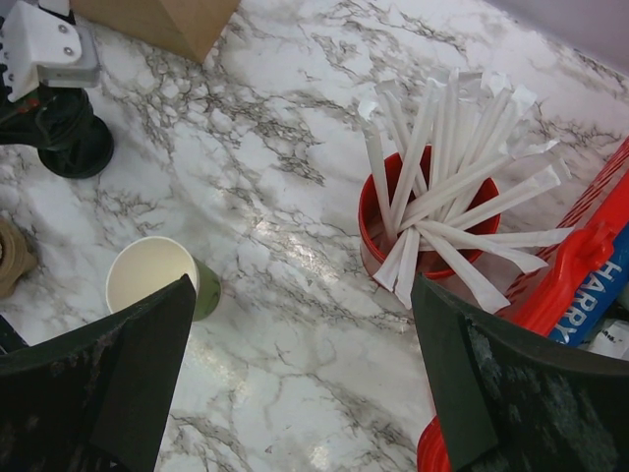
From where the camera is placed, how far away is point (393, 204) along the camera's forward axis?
1.096 ft

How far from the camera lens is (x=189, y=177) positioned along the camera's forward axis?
1.619ft

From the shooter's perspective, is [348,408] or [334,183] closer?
[348,408]

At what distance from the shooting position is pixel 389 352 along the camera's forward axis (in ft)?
1.372

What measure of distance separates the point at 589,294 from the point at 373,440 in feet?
0.866

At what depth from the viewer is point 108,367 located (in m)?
0.089

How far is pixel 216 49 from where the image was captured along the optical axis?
53.4 centimetres

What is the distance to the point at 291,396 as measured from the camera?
1.375 ft

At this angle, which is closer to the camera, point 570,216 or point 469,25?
point 570,216

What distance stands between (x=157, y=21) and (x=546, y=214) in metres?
0.516

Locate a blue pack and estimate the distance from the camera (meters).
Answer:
(595, 285), 0.236 meters

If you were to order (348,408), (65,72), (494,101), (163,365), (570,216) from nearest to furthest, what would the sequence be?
(163,365)
(494,101)
(65,72)
(570,216)
(348,408)

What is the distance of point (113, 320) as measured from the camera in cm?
10.3

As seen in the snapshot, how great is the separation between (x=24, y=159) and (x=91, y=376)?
58.8 centimetres

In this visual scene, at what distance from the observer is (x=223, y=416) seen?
42.2cm

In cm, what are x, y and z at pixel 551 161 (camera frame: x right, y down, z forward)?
(27.4, -8.9, 44.6)

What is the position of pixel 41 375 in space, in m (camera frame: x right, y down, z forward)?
(-0.049, 0.025, 0.068)
